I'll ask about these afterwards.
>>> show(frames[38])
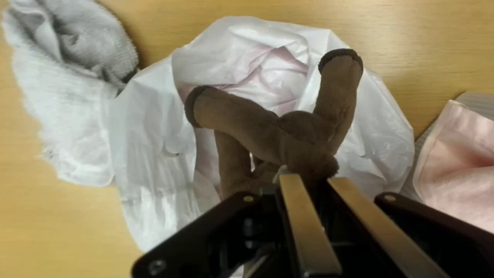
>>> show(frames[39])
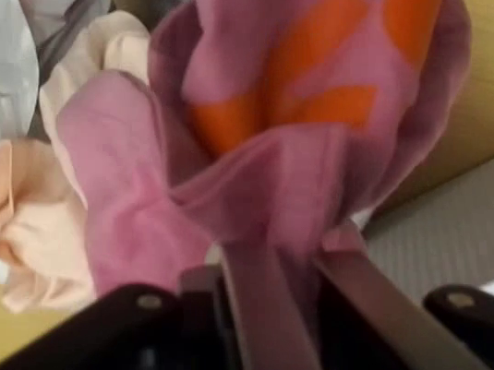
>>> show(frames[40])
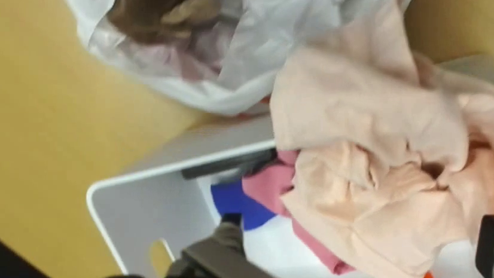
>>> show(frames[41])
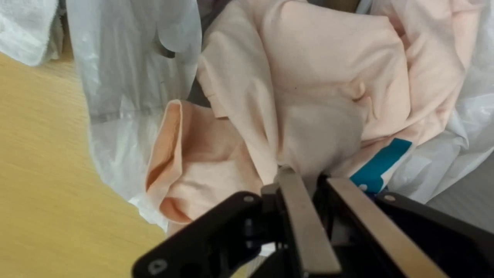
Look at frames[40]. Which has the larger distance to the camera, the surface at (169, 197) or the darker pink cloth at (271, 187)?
the surface at (169, 197)
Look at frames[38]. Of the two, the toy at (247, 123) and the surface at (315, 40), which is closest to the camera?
the toy at (247, 123)
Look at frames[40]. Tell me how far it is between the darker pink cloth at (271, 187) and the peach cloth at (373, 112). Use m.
roughly 0.180 m
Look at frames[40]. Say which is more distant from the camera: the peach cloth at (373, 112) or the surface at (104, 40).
the surface at (104, 40)
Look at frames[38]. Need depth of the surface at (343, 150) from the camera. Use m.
roughly 0.318 m
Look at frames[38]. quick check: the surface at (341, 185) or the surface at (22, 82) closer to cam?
the surface at (341, 185)
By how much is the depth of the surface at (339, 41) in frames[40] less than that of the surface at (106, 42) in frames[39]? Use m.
0.115 m
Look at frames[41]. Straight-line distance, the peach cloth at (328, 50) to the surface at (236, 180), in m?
roughly 0.099 m
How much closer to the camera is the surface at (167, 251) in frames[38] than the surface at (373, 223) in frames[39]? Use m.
0.400 m
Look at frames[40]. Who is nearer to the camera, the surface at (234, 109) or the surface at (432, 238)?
the surface at (432, 238)
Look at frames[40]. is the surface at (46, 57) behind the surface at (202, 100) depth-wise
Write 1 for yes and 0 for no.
1
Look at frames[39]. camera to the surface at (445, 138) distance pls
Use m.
roughly 0.467 m
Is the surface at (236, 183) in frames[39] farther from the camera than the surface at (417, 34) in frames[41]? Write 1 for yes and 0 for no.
0
